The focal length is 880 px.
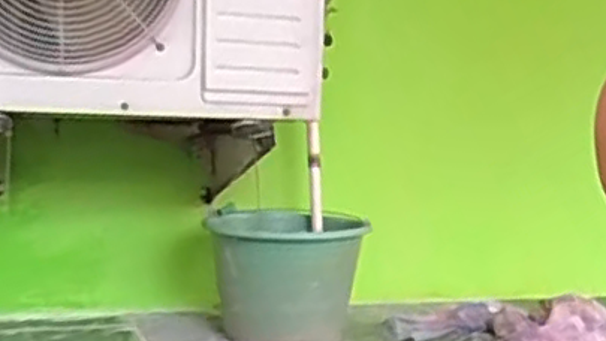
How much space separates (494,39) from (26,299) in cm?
108.5

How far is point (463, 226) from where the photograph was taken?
1.86 metres

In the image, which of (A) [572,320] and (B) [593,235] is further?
(B) [593,235]

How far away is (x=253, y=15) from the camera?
51.20 inches

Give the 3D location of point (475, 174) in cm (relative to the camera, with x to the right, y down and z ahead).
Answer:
(36.5, 1.0, 188.4)

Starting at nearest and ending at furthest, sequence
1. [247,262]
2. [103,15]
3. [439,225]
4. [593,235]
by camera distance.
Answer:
[103,15] → [247,262] → [439,225] → [593,235]

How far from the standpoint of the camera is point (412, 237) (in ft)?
5.85

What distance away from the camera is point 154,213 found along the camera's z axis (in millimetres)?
1611

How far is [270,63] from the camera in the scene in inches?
51.31

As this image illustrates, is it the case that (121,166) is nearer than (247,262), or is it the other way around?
(247,262)

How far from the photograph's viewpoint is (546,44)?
1959 mm

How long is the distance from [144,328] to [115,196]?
0.24m

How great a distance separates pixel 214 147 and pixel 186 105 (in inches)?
14.10

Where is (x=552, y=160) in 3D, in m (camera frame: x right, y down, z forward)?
(0.556, -0.019, 1.984)

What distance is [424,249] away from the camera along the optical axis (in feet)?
5.94

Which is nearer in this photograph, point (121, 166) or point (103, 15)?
point (103, 15)

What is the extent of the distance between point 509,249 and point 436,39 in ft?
1.58

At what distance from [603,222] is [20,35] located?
137.8cm

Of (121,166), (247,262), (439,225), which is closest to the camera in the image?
(247,262)

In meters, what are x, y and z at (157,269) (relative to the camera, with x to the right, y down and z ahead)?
(-0.274, 0.188, 1.640)

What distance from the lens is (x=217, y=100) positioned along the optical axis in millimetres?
1279

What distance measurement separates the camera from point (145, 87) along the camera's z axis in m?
1.25

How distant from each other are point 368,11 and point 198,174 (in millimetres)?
435
